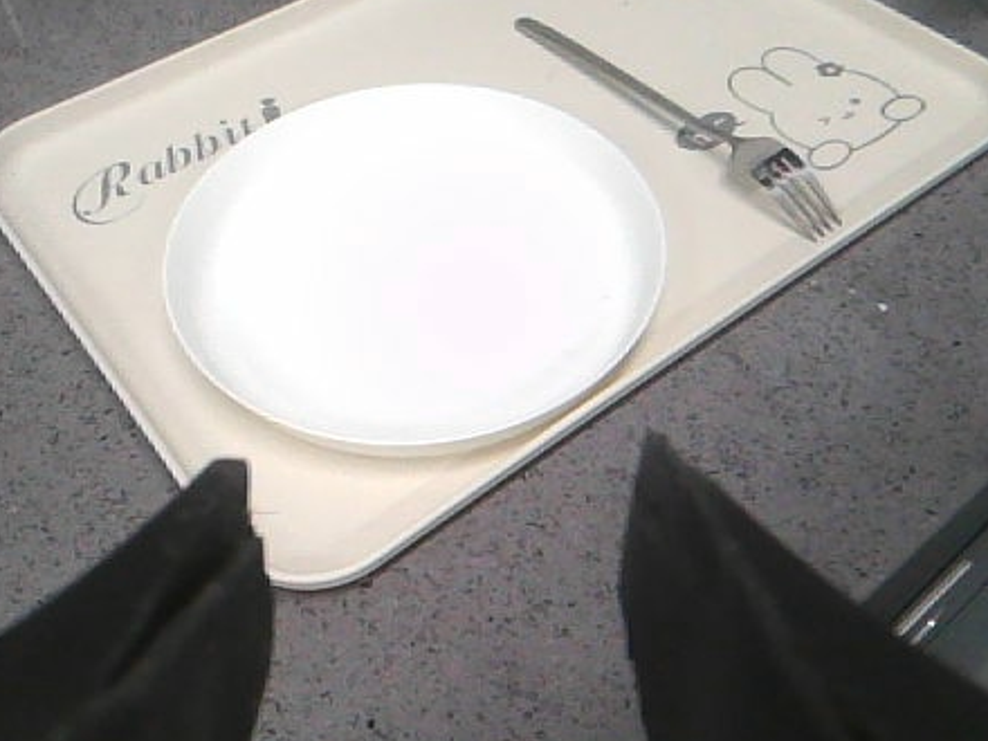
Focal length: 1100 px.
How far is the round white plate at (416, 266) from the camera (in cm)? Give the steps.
True size ≈ 18.0 cm
Opposite edges: (165, 269), (663, 269)
Size in the image = 663 - 165 = 498 px
Depth = focal length * true size / size in the image = 1100 * 18.0 / 498 = 39.8 cm
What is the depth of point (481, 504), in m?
0.348
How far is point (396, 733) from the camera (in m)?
0.303
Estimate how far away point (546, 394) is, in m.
0.367
